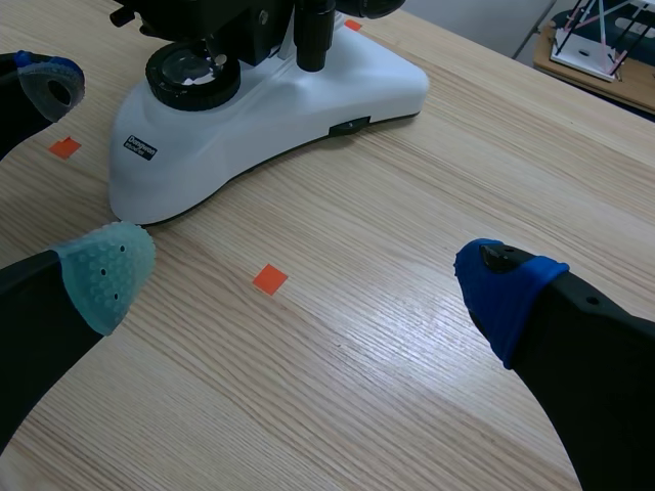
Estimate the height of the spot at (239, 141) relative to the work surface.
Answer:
approximately 2 in
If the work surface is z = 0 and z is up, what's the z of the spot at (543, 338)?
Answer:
approximately 8 in
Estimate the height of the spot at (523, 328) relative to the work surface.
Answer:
approximately 8 in
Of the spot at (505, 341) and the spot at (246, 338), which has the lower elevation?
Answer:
the spot at (246, 338)
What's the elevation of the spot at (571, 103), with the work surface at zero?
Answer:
approximately 0 in
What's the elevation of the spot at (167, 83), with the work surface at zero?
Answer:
approximately 3 in
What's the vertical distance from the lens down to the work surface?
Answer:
approximately 11 in
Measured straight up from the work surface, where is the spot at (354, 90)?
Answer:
approximately 2 in
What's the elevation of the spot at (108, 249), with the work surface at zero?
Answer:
approximately 8 in
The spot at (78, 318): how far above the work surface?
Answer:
approximately 7 in
